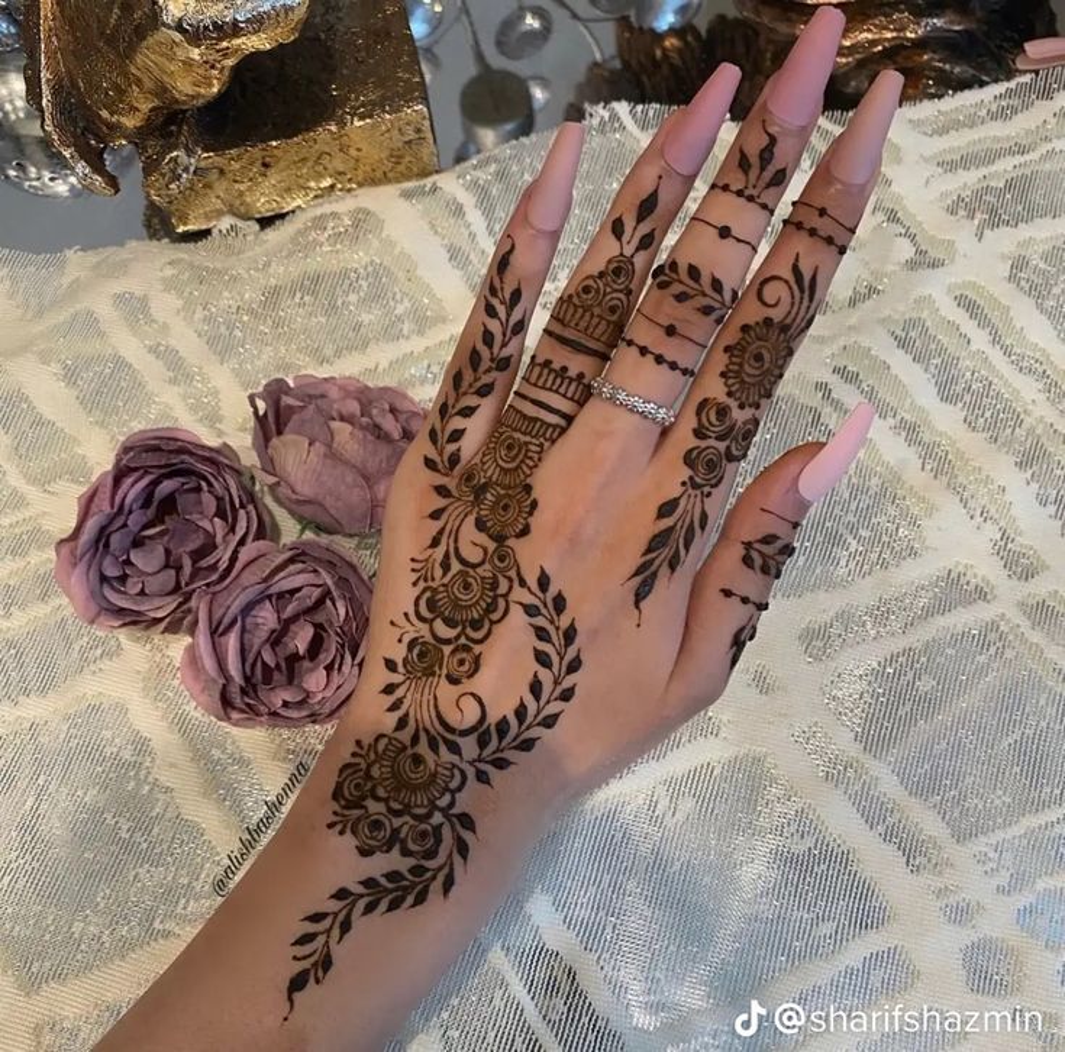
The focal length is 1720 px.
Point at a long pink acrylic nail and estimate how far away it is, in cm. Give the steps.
Location: (807, 70)
Endpoints: (784, 120), (835, 7)
Span in pixels = sqrt((835 - 784)^2 + (120 - 7)^2) = 124 px
Real span ≈ 2.8 cm
Depth = focal length * real span / span in pixels = 1720 * 2.8 / 124 = 38.8 cm
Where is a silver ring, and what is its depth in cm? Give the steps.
Location: (632, 402)
Endpoints: (591, 383), (673, 420)
Span in pixels = sqrt((673 - 591)^2 + (420 - 383)^2) = 90 px
Real span ≈ 2.0 cm
Depth = focal length * real span / span in pixels = 1720 * 2.0 / 90 = 38.2 cm
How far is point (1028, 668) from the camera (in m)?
0.427
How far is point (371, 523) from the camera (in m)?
0.412
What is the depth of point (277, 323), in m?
0.478
